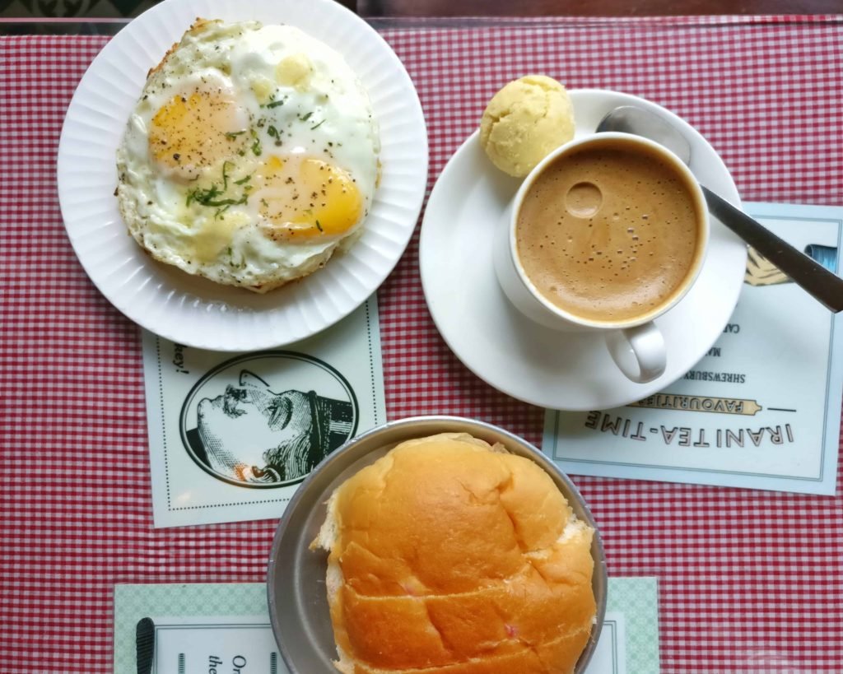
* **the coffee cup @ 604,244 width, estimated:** 86 millimetres
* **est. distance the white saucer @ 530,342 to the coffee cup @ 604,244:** 60 millimetres
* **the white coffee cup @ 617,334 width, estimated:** 83 millimetres
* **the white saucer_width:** 139 millimetres
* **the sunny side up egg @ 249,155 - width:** 113 millimetres
